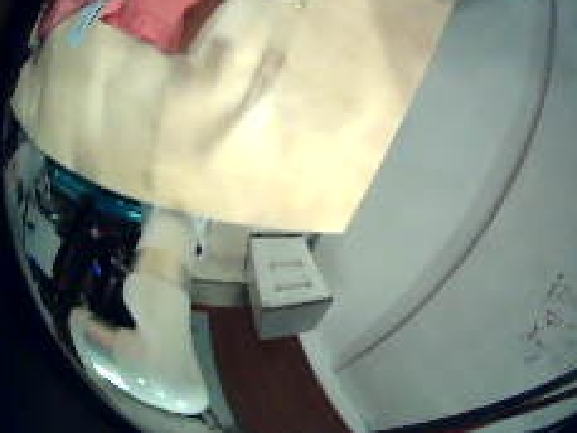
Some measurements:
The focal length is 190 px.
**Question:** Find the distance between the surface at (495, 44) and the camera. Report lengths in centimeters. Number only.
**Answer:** 20.5

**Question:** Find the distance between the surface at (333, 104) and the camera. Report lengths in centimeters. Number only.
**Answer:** 24.3

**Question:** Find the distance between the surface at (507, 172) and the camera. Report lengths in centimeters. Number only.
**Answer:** 32.8

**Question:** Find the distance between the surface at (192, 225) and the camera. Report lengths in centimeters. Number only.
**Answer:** 34.3

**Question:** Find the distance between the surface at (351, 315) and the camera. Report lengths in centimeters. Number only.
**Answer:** 102.9

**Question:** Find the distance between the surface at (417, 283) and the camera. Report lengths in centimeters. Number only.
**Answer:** 67.5

